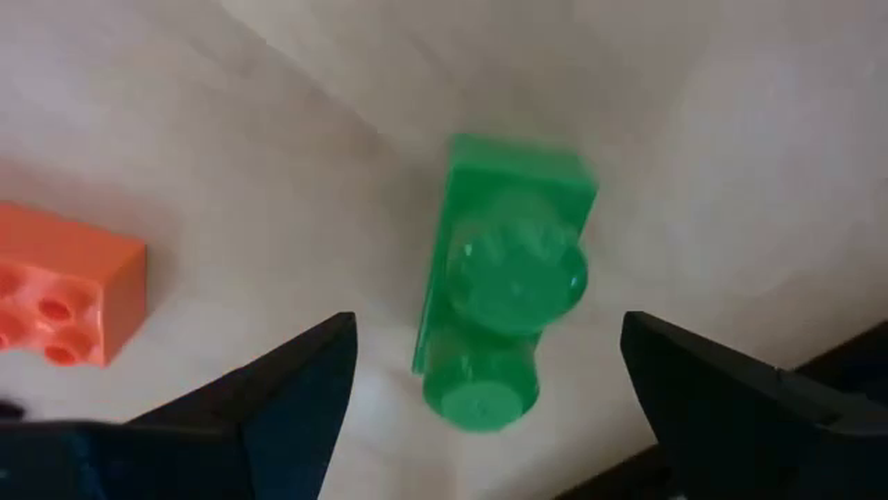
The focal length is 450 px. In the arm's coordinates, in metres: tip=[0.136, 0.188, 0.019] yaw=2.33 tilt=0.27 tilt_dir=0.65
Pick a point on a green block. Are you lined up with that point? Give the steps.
Green block: pixel (502, 278)
Spot straight below the gripper: (489, 329)
Error right in the image ≈ 0.000 m
Error up in the image ≈ 0.025 m
Image right, in the arm's axes = (cos(yaw), sin(yaw)) = (cos(2.33), sin(2.33)) = (-0.688, 0.725)
Image up, in the arm's axes = (-sin(yaw), cos(yaw)) = (-0.725, -0.688)
Move = error right × image right + error up × image up = 0.000 × (-0.688, 0.725) + 0.025 × (-0.725, -0.688) = (-0.018, -0.017) m
Goal = tip + move = (0.136, 0.188) + (-0.018, -0.017) = (0.118, 0.171) m
Length of the move = √((-0.018)² + (-0.017)²) = 0.025 m
Lined up (within 0.02 m)? 0.025 ≥ 0.02, so no
